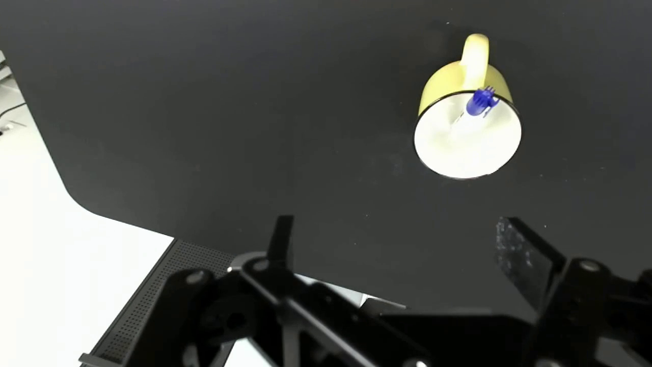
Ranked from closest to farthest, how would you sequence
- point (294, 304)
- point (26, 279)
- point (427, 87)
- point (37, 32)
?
point (294, 304) → point (427, 87) → point (37, 32) → point (26, 279)

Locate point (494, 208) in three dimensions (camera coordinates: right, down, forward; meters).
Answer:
(0.225, 0.031, 0.507)

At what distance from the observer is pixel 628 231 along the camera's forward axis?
0.482 meters

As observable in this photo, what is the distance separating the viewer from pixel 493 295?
0.628 m

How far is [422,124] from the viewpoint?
1.154 feet

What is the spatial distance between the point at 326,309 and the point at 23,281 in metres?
1.417

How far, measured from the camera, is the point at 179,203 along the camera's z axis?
2.175 feet

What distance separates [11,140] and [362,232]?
1.588m

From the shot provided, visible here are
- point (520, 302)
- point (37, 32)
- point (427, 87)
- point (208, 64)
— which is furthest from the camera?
point (520, 302)

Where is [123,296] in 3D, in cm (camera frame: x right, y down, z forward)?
(-63.4, 34.5, 115.7)

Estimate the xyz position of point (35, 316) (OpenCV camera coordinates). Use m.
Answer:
(-0.846, 0.378, 1.080)

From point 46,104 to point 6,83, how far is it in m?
1.545

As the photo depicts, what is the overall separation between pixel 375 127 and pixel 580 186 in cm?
26.0

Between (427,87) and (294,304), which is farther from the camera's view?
(427,87)

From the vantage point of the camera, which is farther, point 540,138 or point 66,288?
point 66,288

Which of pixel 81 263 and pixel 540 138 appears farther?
pixel 81 263

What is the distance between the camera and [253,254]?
2.319ft

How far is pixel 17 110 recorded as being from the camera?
1594 millimetres

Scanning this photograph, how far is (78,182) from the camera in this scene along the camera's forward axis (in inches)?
27.34

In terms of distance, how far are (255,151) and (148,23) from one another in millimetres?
205

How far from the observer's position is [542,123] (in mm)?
415

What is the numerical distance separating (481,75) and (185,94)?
374mm

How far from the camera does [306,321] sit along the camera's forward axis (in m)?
0.086
